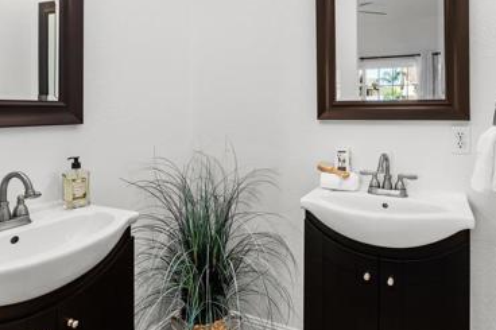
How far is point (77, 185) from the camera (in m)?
1.212
